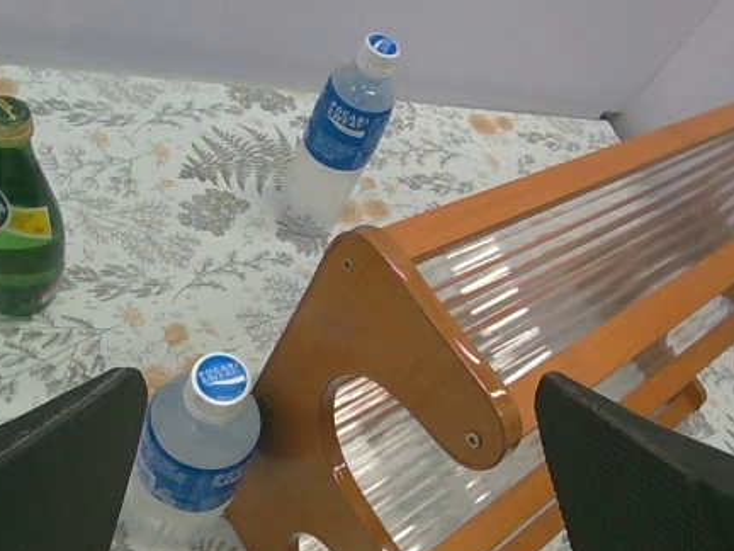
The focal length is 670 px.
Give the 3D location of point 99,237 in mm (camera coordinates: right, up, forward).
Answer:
(-234, 33, 576)

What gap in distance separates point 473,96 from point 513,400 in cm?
75.9

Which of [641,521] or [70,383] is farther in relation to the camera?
[70,383]

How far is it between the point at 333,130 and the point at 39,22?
0.343 meters

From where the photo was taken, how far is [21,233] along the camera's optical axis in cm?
43.4

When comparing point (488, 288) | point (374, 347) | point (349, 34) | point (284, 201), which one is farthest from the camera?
point (349, 34)

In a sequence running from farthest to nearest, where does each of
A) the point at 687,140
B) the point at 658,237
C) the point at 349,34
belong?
the point at 349,34, the point at 687,140, the point at 658,237

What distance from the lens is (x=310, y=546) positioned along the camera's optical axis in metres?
0.486

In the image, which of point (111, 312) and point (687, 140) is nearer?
point (687, 140)

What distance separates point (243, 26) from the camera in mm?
740

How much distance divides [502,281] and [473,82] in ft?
2.193

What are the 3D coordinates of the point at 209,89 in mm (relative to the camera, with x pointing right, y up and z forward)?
(-174, 206, 741)

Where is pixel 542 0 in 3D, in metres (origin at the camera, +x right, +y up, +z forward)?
(0.215, 0.336, 0.837)

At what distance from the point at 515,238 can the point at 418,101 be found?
62.7 cm

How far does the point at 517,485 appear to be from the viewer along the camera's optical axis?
0.401 m

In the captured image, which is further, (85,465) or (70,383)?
(70,383)

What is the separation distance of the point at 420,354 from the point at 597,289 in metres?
0.121

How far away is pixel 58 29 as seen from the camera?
677 millimetres

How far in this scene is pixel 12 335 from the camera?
0.496 m

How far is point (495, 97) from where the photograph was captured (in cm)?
95.3

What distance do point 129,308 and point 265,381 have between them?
0.235 m

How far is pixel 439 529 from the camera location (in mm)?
367

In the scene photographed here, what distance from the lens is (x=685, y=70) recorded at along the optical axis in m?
0.975
